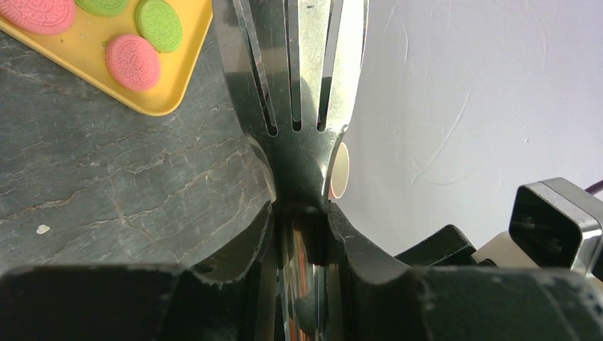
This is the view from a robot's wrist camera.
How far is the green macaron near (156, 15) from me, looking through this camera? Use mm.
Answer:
263 millimeters
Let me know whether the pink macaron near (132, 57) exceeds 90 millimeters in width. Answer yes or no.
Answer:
no
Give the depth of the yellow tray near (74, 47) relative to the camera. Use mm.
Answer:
214 millimeters
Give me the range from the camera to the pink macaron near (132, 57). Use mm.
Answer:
247 millimeters
